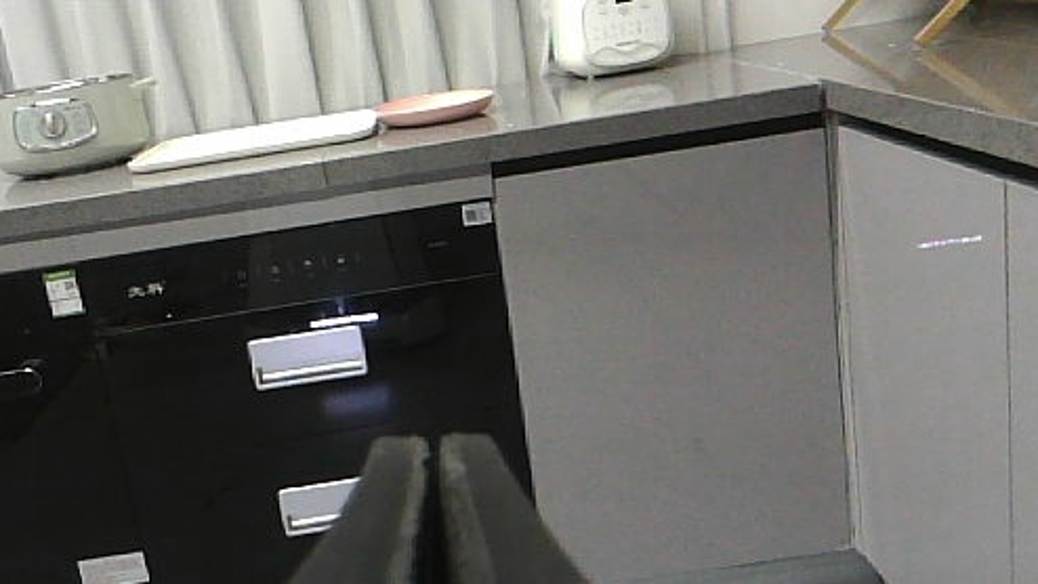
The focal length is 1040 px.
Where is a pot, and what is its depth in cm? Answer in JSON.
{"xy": [64, 127], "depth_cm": 161.3}
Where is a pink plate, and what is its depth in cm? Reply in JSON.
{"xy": [427, 108], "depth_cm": 166.1}
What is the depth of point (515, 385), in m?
1.530
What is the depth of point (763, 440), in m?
1.559
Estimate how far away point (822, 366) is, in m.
1.530
